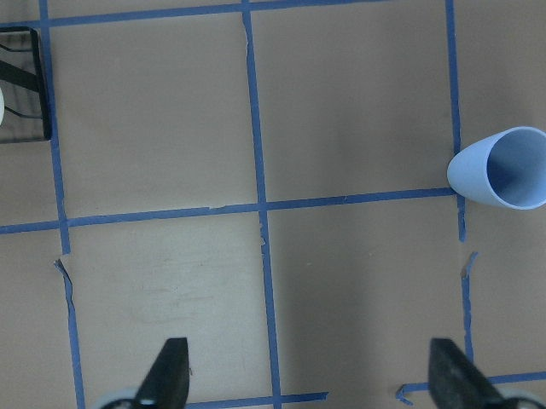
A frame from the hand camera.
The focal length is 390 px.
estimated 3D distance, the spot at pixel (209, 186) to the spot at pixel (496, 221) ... 35.2cm
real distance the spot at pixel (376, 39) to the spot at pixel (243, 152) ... 20.8cm
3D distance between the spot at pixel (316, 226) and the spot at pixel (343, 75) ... 18.4cm
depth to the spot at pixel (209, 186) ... 47.5cm
